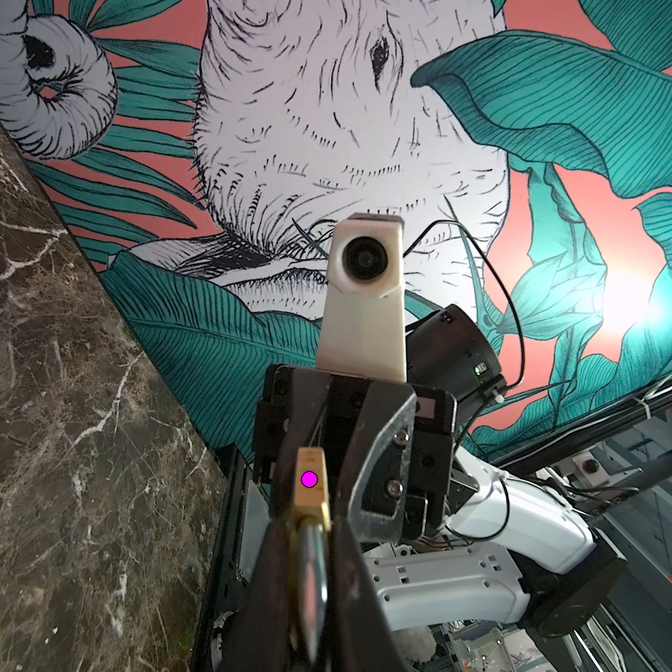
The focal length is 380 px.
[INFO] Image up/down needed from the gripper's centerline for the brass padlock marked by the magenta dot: up
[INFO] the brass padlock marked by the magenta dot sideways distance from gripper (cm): 0.1 to the right
